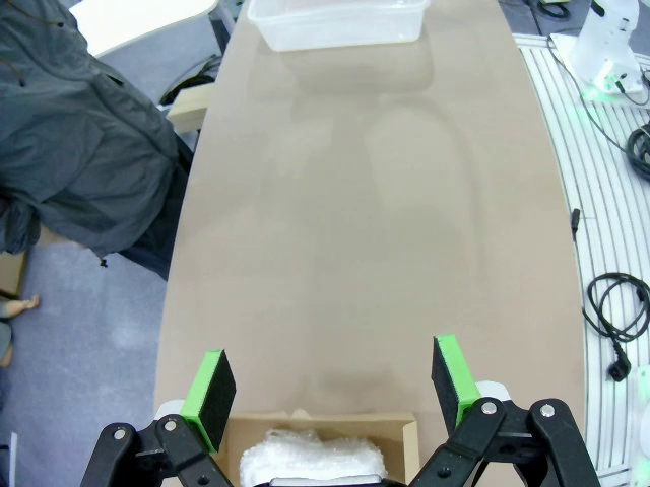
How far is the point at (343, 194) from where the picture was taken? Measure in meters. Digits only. 0.528
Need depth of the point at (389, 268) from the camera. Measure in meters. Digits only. 0.481
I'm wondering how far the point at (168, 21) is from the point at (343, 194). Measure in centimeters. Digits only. 75.9
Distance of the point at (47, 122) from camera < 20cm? Nope
